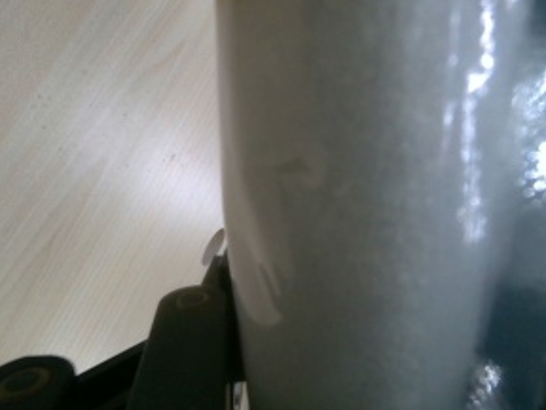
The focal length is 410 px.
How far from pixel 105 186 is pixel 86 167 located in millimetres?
26

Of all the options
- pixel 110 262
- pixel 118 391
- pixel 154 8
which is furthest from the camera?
pixel 110 262

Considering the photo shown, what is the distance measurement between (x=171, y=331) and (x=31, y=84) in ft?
0.513

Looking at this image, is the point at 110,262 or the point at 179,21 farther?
the point at 110,262

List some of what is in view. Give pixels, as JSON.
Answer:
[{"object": "bag", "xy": [380, 205]}]

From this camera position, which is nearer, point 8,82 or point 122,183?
point 8,82

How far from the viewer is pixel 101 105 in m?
0.224

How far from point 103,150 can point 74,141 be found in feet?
0.078

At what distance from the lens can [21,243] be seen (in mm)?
220

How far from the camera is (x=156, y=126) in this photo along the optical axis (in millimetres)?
278

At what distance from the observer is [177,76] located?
27.4cm

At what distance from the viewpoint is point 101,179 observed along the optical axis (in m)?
0.253

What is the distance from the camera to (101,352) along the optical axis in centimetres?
36.0

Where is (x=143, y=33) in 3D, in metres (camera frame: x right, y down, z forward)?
(-0.069, -0.092, 0.227)

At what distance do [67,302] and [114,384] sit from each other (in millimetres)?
240

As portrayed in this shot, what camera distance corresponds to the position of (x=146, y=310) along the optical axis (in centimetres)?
40.9

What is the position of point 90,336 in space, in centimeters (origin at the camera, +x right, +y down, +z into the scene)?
(-14.2, 10.3, 33.1)

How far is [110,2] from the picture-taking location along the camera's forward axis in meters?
0.198
